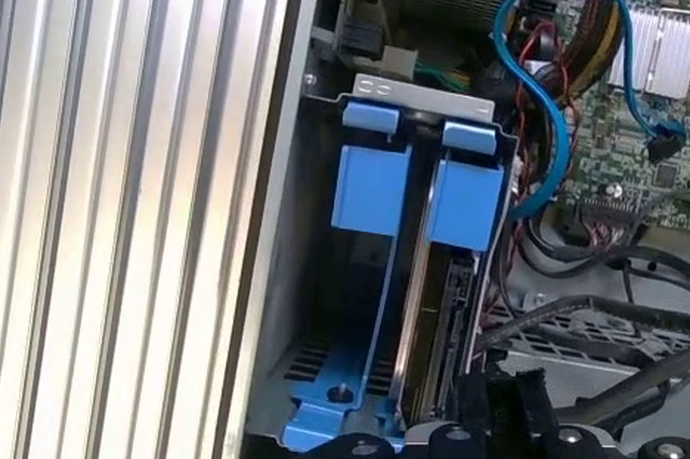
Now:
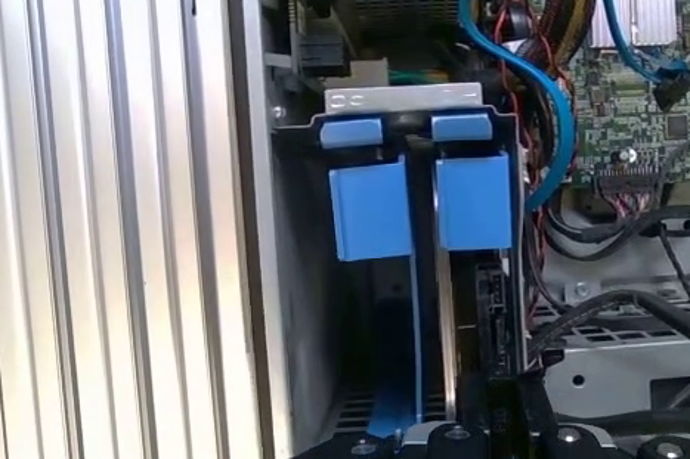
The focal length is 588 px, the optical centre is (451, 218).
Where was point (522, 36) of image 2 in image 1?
[546, 58]
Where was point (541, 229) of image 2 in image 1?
[517, 238]
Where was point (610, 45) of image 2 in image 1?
[623, 87]
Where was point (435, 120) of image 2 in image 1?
[448, 125]
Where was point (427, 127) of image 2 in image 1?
[439, 127]
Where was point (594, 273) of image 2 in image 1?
[555, 289]
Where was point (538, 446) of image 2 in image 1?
on the gripper
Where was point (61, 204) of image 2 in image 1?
[79, 99]
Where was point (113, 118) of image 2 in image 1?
[147, 31]
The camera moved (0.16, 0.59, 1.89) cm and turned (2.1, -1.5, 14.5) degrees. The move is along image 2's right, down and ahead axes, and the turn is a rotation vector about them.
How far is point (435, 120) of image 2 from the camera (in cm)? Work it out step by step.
In image 1: (448, 125)
Lens distortion: small
With the camera's turn undone = (448, 125) rotated by (-2.1, 1.5, -14.5) degrees = (443, 149)
Disparity in y = 149 - 120 = 29 px
Pixels from centre = 149 - 218 = -69 px
Depth = (focal length * move down - pixels from centre * move ahead) / disparity = (588 * 0.59 - (-69) * 1.89) / 29 = (346.92 - (-130.41)) / 29 = 477.33 / 29 = 16.5 cm
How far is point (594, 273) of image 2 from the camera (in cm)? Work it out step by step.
In image 1: (555, 289)
Lens distortion: small
With the camera's turn undone = (555, 289) rotated by (-2.1, 1.5, -14.5) degrees = (589, 281)
Disparity in y = 281 - 273 = 8 px, too small to triangulate
Estimated depth ~ 31.7 cm
